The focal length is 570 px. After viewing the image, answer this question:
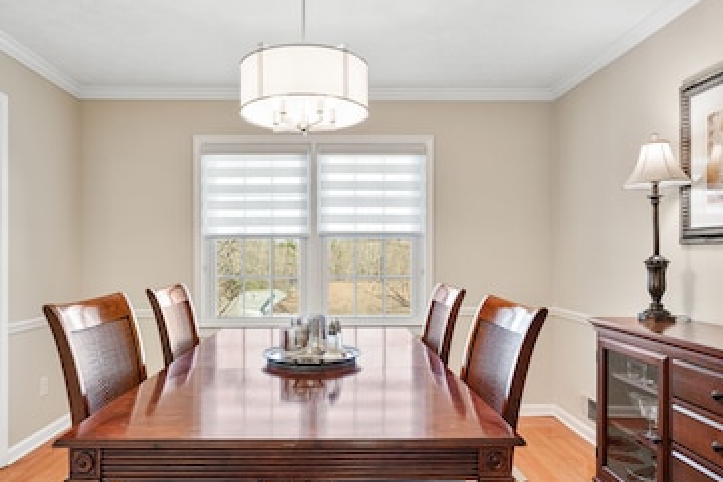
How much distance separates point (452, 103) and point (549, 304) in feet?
5.66

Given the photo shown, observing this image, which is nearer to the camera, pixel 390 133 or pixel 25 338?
pixel 25 338

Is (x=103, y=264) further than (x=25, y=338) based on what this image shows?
Yes

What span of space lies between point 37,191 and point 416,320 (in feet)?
9.26

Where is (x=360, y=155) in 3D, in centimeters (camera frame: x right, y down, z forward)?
(-2, -65, 438)

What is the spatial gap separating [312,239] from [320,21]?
1.71 m

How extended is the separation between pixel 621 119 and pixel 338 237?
2077mm

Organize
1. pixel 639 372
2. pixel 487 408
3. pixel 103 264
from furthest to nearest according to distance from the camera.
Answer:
1. pixel 103 264
2. pixel 639 372
3. pixel 487 408

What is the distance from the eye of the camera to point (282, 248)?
4371 millimetres

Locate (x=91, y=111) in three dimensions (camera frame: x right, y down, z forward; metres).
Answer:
(-2.07, -0.98, 4.26)

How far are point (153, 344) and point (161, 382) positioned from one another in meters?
2.69

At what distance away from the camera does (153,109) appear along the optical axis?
4.29 metres

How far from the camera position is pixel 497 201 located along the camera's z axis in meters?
4.42

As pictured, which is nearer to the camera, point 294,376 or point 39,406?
point 294,376

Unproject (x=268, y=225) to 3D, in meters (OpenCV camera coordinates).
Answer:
(-0.73, -0.11, 4.33)

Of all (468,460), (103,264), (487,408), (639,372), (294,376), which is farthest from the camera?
(103,264)

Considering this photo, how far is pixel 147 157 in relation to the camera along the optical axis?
4269mm

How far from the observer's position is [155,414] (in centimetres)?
146

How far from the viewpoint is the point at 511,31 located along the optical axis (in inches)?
131

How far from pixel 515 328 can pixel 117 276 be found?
3.41 meters

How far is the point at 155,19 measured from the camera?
306 cm

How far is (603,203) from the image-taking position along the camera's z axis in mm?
3707

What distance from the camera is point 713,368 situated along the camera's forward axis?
6.55 feet
